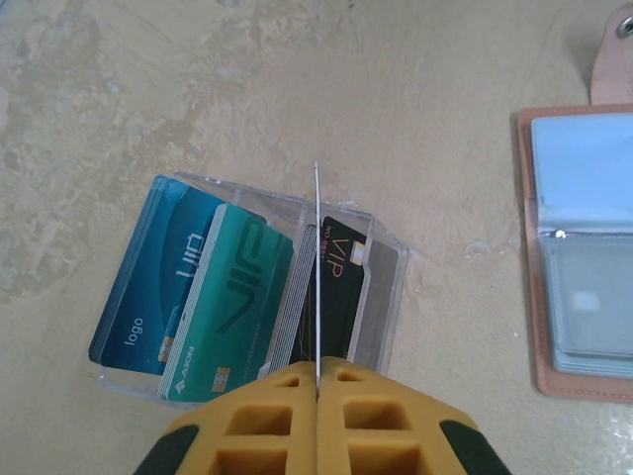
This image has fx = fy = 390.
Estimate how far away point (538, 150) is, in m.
0.21
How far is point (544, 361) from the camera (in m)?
0.19
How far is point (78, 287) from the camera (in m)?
0.25
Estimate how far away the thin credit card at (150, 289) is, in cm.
17.0
